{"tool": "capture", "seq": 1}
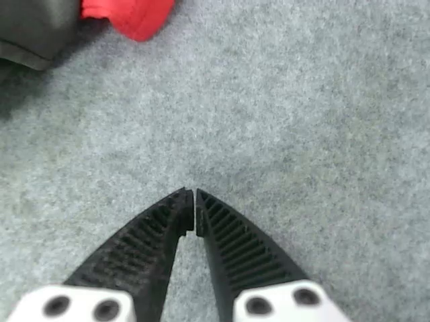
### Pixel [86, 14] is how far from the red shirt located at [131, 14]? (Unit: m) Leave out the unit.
0.02

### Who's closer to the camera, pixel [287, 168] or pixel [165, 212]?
pixel [165, 212]

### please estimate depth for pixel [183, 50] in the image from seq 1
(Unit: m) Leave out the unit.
0.14

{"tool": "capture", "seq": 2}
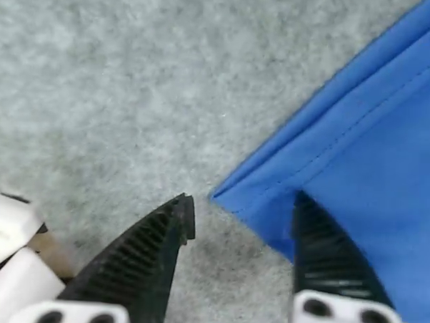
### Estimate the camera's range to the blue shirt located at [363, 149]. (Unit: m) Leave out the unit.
0.12

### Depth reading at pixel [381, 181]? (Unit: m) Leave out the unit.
0.13

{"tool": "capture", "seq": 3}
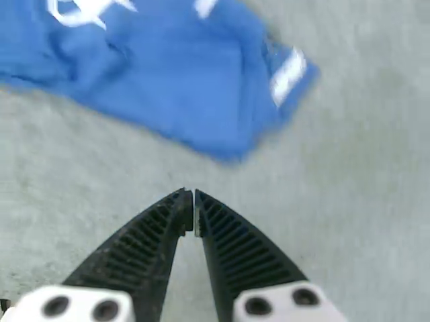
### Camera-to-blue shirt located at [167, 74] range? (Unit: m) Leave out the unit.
0.23

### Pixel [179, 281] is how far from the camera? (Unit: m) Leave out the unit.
0.28

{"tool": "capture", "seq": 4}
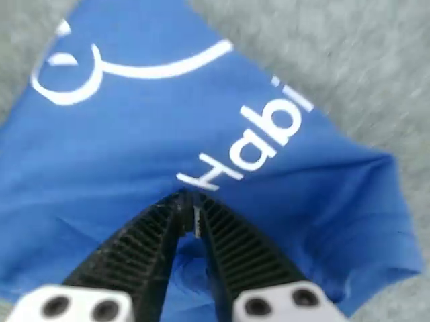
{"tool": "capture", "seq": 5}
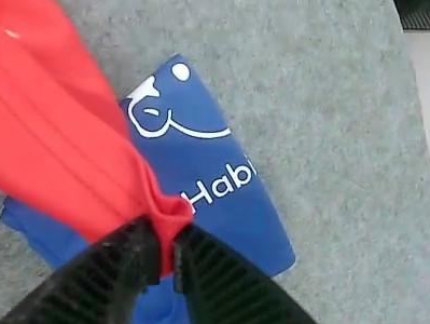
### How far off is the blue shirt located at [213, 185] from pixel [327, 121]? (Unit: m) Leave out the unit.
0.13

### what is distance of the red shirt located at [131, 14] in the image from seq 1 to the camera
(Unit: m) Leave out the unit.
0.12

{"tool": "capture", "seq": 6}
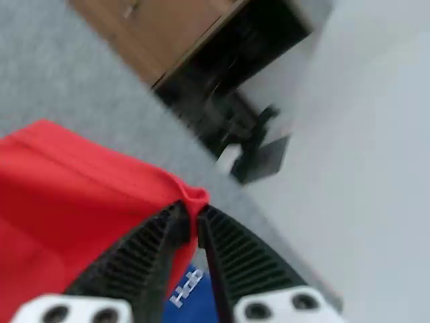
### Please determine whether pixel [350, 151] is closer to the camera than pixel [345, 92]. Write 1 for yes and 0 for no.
1

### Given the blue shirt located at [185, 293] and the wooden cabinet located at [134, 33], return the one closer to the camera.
blue shirt

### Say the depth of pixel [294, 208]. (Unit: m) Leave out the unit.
0.90

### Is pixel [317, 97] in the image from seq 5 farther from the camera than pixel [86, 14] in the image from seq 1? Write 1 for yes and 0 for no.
1

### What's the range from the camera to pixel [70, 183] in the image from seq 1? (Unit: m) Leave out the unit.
0.13

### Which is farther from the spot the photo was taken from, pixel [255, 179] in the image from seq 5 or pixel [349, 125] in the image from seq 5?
pixel [349, 125] in the image from seq 5

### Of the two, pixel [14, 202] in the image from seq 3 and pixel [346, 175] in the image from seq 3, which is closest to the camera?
pixel [14, 202] in the image from seq 3

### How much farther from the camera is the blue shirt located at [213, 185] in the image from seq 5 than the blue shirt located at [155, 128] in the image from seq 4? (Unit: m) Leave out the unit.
0.19

